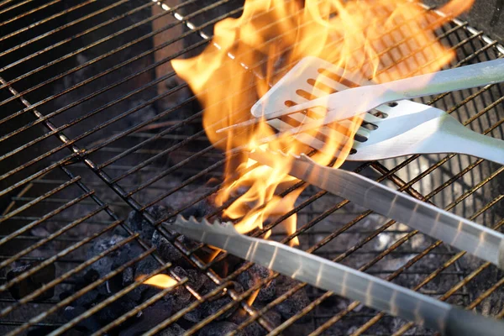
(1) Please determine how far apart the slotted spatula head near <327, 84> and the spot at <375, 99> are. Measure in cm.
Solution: I'd say 5.3 cm.
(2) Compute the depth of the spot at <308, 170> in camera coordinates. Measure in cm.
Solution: Close to 65.0 cm.
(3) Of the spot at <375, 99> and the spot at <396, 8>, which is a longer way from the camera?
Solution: The spot at <396, 8>, I'd say.
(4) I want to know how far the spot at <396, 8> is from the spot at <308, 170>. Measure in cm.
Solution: My estimate is 25.9 cm.
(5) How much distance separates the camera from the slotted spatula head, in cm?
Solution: About 72.8 cm.
